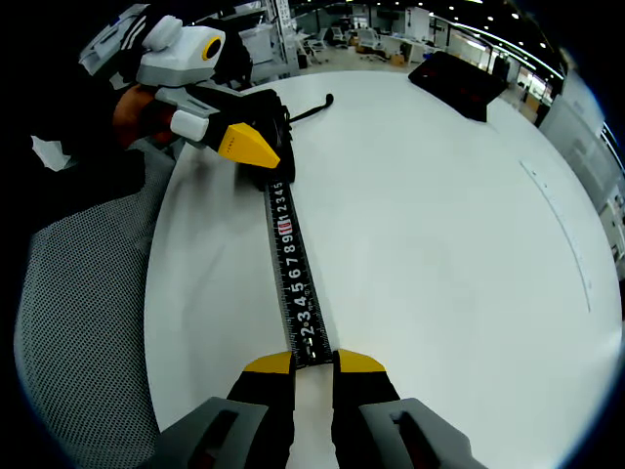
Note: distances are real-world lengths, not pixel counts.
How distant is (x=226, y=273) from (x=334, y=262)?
9.0 centimetres

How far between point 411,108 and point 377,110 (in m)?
0.070

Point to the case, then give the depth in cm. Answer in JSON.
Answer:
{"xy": [266, 106], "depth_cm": 15.9}

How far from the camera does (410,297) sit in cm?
13.8

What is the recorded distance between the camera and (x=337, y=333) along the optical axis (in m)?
0.133

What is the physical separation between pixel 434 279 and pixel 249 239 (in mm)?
156

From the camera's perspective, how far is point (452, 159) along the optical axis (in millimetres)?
201

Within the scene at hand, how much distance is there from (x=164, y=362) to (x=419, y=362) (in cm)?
20.8

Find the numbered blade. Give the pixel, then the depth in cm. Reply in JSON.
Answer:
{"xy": [294, 283], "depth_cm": 12.6}

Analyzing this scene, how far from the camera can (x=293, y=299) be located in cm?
12.2

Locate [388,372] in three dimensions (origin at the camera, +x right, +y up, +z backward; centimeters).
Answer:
(5.0, -8.4, -11.6)

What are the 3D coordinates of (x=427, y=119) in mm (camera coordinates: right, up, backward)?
(178, 205, -247)

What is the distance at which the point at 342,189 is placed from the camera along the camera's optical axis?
0.189 meters

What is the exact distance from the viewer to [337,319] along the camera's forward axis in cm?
13.7

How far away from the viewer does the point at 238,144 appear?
0.464ft

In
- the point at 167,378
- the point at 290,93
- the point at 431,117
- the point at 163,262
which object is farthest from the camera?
the point at 290,93

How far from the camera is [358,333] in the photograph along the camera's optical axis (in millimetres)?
131

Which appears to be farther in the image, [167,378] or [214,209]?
[214,209]

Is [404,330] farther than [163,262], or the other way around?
[163,262]
